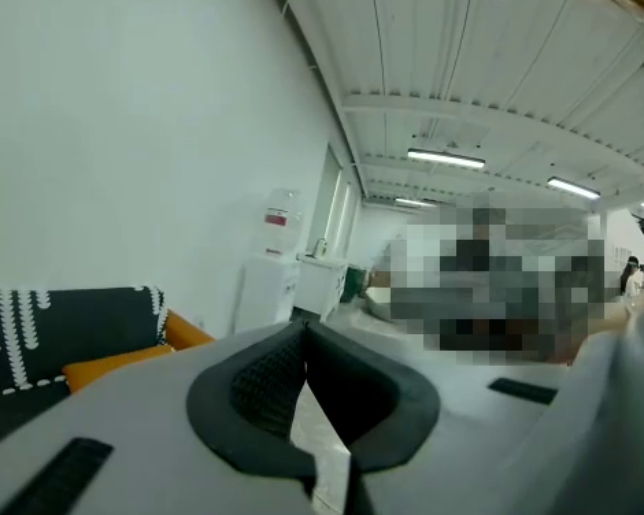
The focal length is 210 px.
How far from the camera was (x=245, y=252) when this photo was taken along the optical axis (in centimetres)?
151.2

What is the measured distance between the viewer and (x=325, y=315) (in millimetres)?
2710

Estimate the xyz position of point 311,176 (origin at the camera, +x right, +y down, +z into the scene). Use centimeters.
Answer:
(-11.8, -99.8, 240.6)

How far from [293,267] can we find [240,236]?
0.445 m

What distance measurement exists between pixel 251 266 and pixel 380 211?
4.521m

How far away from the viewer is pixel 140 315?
70.4 centimetres

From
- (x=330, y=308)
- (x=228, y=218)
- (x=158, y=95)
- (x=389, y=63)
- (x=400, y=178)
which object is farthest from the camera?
(x=400, y=178)

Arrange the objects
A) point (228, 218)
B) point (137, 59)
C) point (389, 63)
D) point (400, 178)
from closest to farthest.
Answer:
point (137, 59) < point (228, 218) < point (389, 63) < point (400, 178)

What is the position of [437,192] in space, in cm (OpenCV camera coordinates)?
(301.8, -158.8, 484.8)

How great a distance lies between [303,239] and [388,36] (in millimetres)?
2453

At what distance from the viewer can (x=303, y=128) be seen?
1.916 meters

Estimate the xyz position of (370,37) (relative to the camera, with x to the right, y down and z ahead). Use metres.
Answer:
(0.524, -2.051, 1.299)

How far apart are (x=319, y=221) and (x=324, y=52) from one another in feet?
7.869

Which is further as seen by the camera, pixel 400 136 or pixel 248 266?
pixel 400 136

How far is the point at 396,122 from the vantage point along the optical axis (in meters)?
2.727

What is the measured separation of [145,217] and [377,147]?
4.111m

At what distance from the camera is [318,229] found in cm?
343.2

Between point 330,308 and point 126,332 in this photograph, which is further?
point 330,308

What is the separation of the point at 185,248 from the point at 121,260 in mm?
350

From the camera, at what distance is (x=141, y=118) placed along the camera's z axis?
542mm

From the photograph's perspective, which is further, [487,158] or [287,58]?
[487,158]

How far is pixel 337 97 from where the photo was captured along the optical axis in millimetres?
2122

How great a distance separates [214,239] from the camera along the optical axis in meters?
1.167
